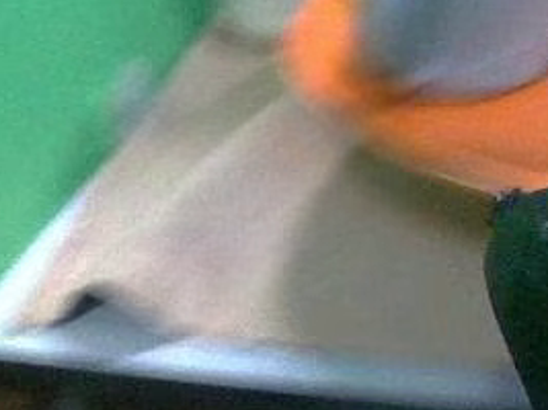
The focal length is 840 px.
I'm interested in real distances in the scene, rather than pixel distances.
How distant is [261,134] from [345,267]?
9.2cm

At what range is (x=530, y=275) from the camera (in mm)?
95

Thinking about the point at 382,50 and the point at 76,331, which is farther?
the point at 76,331

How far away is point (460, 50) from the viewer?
271 millimetres

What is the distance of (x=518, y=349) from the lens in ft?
0.321

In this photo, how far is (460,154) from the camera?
264 mm

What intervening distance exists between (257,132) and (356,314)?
0.380 ft

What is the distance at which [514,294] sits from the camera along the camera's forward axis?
98 millimetres

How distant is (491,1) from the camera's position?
258 mm

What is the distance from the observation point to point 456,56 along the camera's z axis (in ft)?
0.895

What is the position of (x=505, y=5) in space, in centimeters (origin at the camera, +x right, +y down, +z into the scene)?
(6.9, -6.1, 26.0)

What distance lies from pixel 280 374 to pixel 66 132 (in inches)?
5.92

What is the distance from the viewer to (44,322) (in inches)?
12.82

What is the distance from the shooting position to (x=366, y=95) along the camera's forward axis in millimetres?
284

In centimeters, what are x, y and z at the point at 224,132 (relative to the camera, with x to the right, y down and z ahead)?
(-2.4, -3.5, 40.4)

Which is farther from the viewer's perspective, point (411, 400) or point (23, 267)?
point (23, 267)

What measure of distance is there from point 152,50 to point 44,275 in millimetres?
142

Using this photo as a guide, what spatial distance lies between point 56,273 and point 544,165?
0.640 ft

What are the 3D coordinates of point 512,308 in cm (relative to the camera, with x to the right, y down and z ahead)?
(2.6, 1.1, 9.8)

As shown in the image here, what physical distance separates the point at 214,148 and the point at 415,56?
143 millimetres

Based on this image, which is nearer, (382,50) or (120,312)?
(382,50)
